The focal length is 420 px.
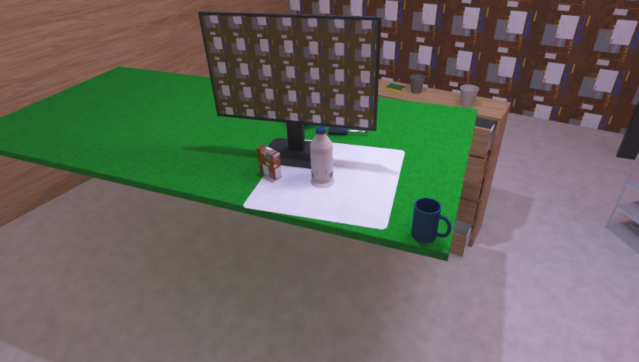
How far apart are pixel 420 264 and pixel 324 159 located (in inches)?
50.77

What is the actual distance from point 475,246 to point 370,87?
152.5 centimetres

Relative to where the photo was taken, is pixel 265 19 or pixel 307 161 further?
pixel 307 161

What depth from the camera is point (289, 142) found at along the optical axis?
1448 millimetres

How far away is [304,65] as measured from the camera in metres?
1.264

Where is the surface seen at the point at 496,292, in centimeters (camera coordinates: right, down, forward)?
(89.9, 56.9, 211.2)

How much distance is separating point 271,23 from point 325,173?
0.470 metres

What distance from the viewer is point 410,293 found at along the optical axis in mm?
2127

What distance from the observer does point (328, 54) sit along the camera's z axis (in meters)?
1.226

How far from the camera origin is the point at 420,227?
1043mm

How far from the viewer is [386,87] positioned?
2.256 m

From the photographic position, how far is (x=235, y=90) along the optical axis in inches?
54.29

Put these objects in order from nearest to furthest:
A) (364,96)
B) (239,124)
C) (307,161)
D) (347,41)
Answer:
1. (347,41)
2. (364,96)
3. (307,161)
4. (239,124)

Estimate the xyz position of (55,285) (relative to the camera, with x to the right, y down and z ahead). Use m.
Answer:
(-1.435, 0.567, 2.256)

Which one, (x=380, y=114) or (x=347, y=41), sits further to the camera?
(x=380, y=114)

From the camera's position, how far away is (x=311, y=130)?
160.9cm

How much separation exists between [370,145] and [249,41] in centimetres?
54.6

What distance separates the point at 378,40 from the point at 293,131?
42.4 centimetres

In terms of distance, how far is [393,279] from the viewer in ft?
7.252

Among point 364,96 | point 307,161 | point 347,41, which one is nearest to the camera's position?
point 347,41

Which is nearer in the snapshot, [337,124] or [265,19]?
[265,19]

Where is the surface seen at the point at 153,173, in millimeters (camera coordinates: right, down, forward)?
(-554, -24, 1384)

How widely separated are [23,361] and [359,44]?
201.2 centimetres
